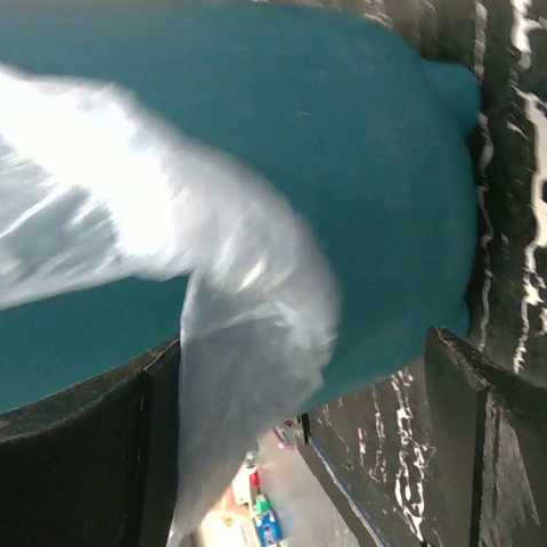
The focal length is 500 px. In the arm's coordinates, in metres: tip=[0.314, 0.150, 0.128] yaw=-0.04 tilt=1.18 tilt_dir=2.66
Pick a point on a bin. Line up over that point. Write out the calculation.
Bin: at (380, 147)
Where the gripper would land: (313, 337)
Offset right in the picture: about -0.052 m (as if seen from straight overhead; perspective puts the point's pixel right of the landing spot)
Offset up in the picture: about 0.042 m
Picture right, in the arm's axes = (cos(yaw), sin(yaw)) = (cos(-0.04), sin(-0.04)) = (0.999, -0.040)
Picture up, in the arm's axes = (-sin(yaw), cos(yaw)) = (0.040, 0.999)
Move = offset right * picture right + offset up * picture up = -0.052 * (0.999, -0.040) + 0.042 * (0.040, 0.999) = (-0.050, 0.044) m
Goal = tip + move = (0.314, 0.150) + (-0.050, 0.044) = (0.264, 0.194) m
Length of the move = sqrt((-0.050)^2 + 0.044^2) = 0.067 m
Lined up to begin with (within 0.02 m)? 0.067 >= 0.02, so no
